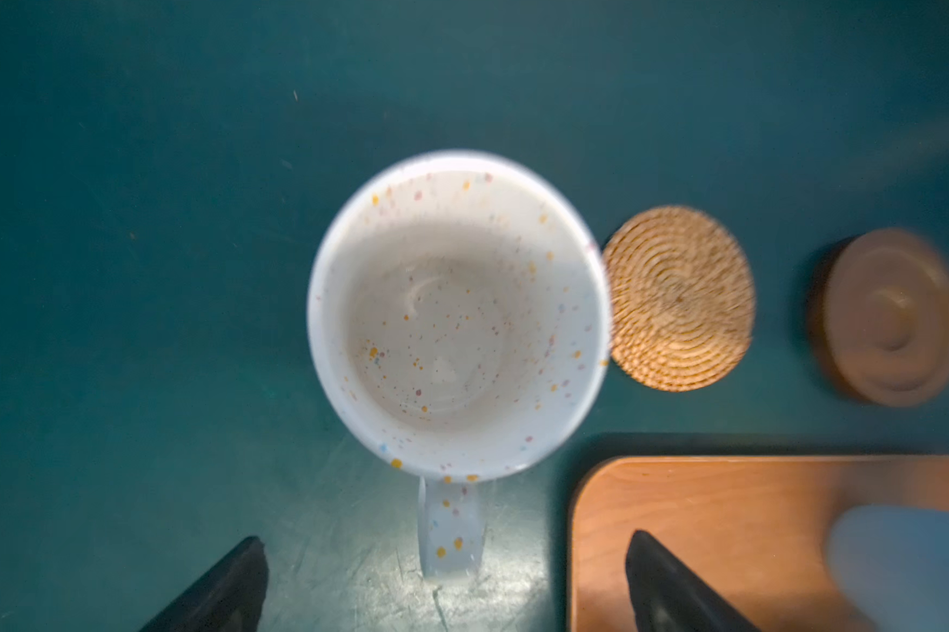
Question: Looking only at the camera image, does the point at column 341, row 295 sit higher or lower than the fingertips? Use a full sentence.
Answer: The point at column 341, row 295 is higher in the camera image.

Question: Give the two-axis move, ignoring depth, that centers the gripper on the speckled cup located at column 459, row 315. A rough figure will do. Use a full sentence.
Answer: Along its own axes, the gripper should go toward the speckled cup by 1 centimetre right and 1 centimetre up.

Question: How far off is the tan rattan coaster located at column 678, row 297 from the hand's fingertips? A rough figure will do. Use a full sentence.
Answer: Measured from the fingertips, the tan rattan coaster is 20 centimetres away.

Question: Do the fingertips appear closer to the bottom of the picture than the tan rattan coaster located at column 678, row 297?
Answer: Yes.

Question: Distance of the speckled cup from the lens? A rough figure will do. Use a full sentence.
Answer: The range from the camera to the speckled cup is 20 centimetres.

